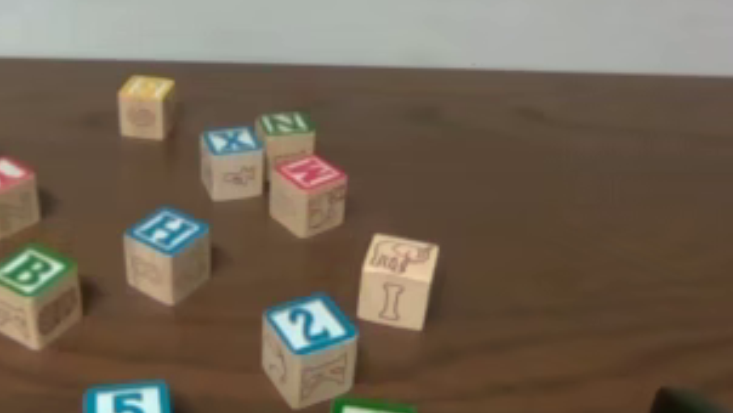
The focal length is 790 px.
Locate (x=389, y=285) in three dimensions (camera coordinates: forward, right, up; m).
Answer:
(0.358, 0.008, -0.035)

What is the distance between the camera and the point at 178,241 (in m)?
0.355

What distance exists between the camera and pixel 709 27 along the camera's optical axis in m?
0.624

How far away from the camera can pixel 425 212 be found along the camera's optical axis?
17.79 inches

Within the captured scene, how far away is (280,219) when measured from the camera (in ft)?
1.405

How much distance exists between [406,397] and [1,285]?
177 millimetres

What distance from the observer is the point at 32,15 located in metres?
0.570

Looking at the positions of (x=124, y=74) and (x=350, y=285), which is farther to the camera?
(x=124, y=74)

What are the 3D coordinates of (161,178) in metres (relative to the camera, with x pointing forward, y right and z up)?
(0.455, -0.122, 0.016)

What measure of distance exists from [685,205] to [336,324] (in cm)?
25.4

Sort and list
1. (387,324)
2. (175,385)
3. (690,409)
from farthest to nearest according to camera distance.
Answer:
(387,324), (175,385), (690,409)

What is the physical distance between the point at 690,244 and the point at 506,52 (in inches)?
9.00

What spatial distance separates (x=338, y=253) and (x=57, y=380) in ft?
0.512

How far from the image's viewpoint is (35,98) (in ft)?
1.728

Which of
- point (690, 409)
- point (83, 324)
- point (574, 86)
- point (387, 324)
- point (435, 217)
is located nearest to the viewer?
point (690, 409)

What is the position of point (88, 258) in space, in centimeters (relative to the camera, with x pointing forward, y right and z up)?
(38.5, -14.2, -2.7)

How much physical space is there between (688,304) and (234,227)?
22.4 cm

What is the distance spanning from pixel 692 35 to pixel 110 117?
0.430m

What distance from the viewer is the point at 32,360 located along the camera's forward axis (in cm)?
32.2

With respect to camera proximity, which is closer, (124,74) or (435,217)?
(435,217)

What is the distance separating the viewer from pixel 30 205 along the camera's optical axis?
39.4cm

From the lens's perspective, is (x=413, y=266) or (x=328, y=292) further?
(x=328, y=292)

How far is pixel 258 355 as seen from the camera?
0.342 meters
